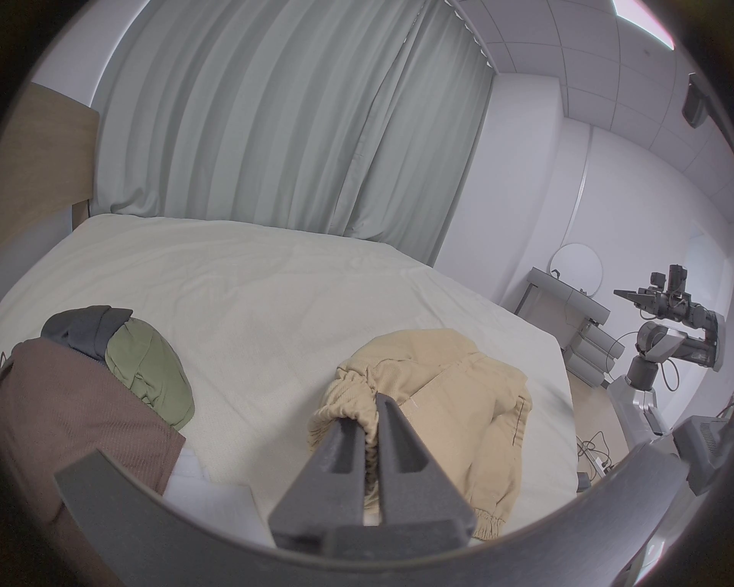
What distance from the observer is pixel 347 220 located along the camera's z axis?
4.307ft

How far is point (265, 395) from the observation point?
20.1 cm

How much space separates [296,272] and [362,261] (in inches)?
15.37

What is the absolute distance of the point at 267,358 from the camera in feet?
0.82

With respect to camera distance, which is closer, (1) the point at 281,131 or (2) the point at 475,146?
(1) the point at 281,131

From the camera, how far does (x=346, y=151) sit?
1.08m

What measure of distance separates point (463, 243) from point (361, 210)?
130.3cm

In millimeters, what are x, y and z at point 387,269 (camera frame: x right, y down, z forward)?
(90, -107, 873)

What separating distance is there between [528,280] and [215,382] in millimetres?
2629

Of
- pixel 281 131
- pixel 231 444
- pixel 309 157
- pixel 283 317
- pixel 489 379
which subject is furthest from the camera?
pixel 309 157

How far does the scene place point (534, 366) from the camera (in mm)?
463

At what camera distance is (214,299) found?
31.3 cm

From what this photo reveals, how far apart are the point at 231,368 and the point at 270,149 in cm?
107.9

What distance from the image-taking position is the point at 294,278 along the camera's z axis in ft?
1.64

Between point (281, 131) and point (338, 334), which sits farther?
point (281, 131)

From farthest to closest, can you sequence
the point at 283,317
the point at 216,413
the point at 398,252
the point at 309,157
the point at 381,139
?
the point at 398,252, the point at 381,139, the point at 309,157, the point at 283,317, the point at 216,413

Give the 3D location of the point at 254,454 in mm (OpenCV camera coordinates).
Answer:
(-106, 151, 139)

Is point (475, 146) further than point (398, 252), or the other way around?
point (475, 146)

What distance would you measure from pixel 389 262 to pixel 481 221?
5.053 feet

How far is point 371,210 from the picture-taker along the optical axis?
4.612ft

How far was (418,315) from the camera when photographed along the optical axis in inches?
20.82

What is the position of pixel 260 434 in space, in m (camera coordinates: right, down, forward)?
(-0.107, 0.142, 0.159)

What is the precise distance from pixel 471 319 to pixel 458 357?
1.400ft
